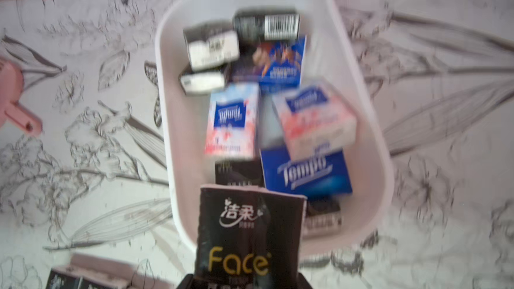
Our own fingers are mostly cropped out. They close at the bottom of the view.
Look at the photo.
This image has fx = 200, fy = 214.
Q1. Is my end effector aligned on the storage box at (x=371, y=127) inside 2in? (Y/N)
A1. N

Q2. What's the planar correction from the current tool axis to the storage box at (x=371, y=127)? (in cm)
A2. Shift 9.4cm to the right and 5.0cm up.

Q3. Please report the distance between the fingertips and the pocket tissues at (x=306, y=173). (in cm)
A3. Around 11.0cm to the pocket tissues at (x=306, y=173).

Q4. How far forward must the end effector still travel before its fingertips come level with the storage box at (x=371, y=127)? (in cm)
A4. Approx. 8.2cm.

